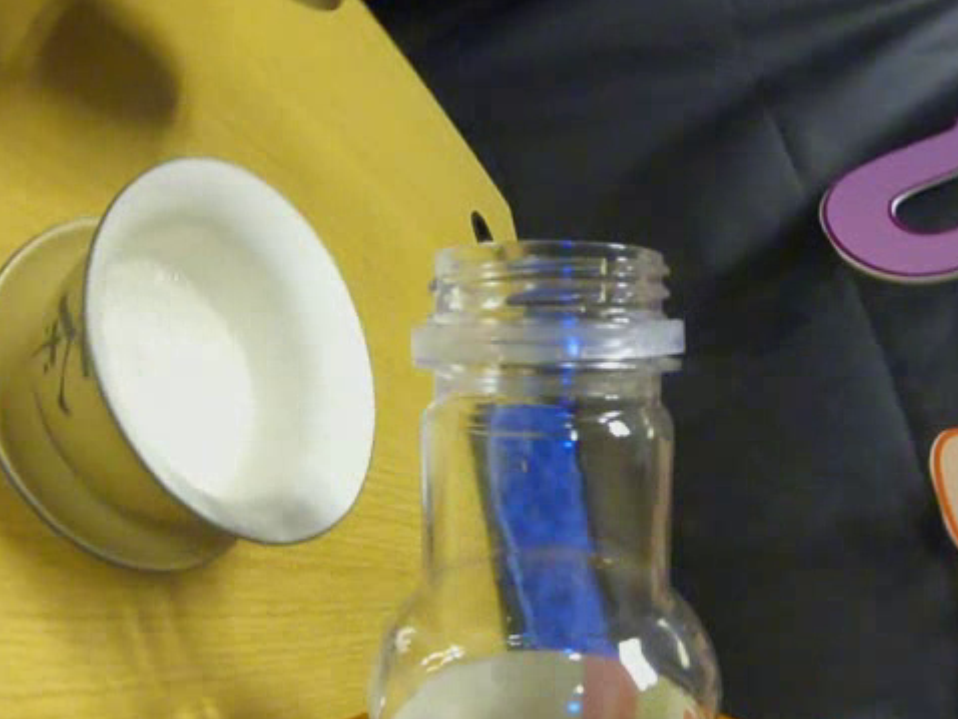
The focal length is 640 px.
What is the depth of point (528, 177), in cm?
76.2
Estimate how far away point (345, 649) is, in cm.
23.7
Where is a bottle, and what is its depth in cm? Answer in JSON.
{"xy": [542, 691], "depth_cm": 9.1}
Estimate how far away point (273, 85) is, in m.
0.303
